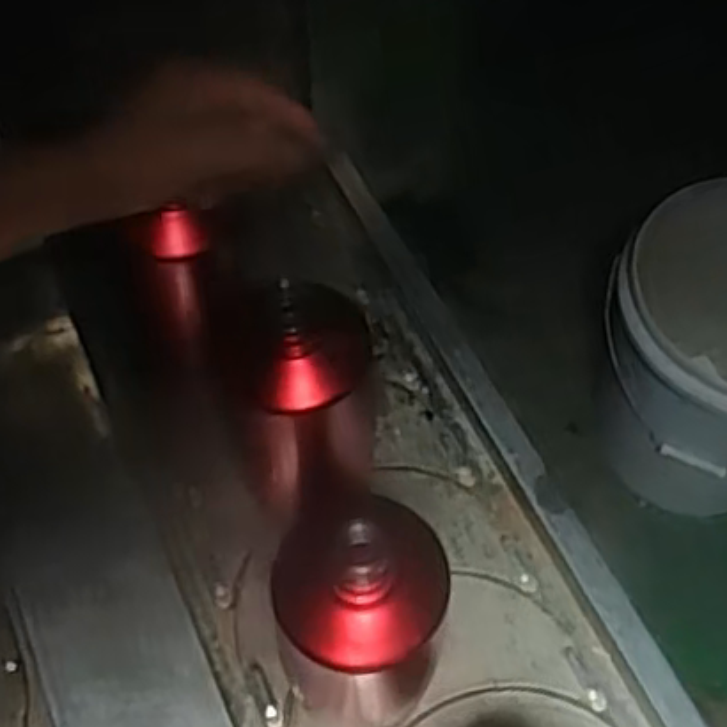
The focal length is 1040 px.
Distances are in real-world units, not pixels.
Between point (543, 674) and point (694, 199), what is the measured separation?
751mm

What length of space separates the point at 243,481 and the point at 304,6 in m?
0.40

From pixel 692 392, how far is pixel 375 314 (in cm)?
53.1

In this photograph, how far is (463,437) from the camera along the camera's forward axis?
69.8 centimetres

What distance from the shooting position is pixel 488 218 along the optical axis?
1.45 m

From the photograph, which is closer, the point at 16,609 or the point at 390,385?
the point at 16,609

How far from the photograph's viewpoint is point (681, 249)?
123.8 centimetres

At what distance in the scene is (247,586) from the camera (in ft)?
2.12

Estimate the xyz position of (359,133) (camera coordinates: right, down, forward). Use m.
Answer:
(-0.004, -0.224, 1.003)

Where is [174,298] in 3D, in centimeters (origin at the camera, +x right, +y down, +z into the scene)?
(-13.0, -4.6, 73.0)

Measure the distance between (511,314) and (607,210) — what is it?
0.689 ft

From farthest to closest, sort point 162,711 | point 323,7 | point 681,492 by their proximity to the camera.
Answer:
point 681,492
point 323,7
point 162,711

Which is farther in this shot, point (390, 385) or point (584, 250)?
point (584, 250)

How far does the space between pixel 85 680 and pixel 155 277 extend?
25.8cm

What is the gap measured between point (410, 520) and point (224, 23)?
506mm

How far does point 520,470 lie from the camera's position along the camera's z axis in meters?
0.67

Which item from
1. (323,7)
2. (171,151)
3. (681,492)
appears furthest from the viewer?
(681,492)

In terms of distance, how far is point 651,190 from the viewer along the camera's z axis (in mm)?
1339

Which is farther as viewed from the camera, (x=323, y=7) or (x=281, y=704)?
(x=323, y=7)

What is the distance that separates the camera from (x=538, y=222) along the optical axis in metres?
1.45

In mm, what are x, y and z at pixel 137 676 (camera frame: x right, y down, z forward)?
(-125, 173, 608)

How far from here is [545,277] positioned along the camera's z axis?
147.4cm

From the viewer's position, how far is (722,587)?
1.35 m
